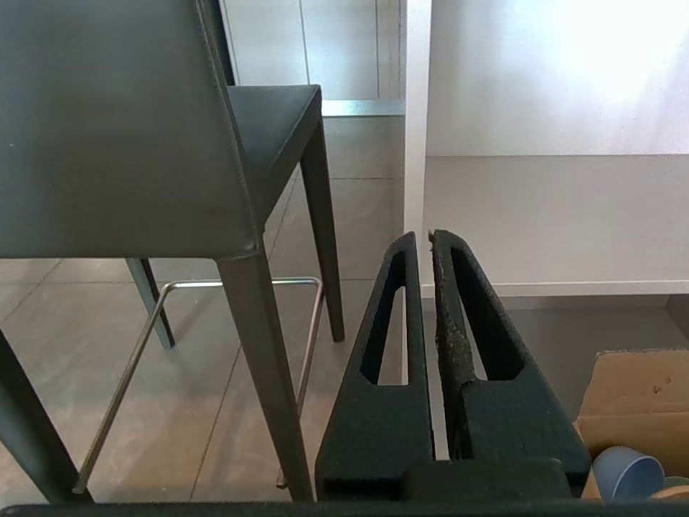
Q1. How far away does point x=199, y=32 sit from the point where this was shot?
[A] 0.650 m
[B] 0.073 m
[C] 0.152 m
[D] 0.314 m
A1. D

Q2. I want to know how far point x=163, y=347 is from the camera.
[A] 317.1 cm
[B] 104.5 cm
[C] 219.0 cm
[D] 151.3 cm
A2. B

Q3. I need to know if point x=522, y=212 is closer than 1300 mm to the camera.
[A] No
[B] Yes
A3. B

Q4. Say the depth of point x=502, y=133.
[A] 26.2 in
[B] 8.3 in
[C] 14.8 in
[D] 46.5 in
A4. A

